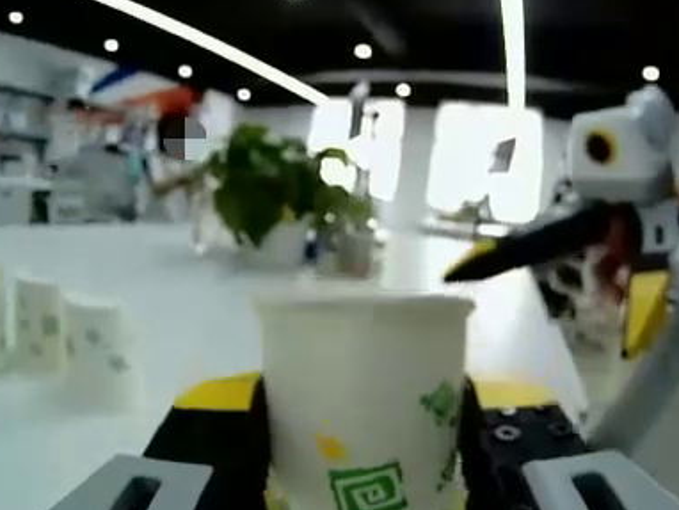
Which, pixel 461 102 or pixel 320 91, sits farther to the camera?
pixel 320 91

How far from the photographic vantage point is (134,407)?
0.249 meters

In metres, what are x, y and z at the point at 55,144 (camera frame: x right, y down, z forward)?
(-3.726, -1.303, 3.759)

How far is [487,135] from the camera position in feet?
16.642

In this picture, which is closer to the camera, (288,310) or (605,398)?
(288,310)

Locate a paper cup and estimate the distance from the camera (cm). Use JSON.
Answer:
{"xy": [365, 441], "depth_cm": 8.7}

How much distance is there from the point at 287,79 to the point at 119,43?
2.678 meters

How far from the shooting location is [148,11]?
2.872m

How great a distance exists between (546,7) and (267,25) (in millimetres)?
3178

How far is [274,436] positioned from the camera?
0.325 feet

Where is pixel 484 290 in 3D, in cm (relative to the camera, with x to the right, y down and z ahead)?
(33.0, 8.6, 82.4)

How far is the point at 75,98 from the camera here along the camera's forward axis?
389.6 cm

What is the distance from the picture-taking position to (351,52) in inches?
178.03

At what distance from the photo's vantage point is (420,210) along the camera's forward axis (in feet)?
18.242

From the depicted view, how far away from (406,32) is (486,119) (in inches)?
80.42

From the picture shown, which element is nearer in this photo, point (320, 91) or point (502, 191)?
point (502, 191)

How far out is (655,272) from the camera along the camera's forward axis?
0.476ft

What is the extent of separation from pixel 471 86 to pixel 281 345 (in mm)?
5876
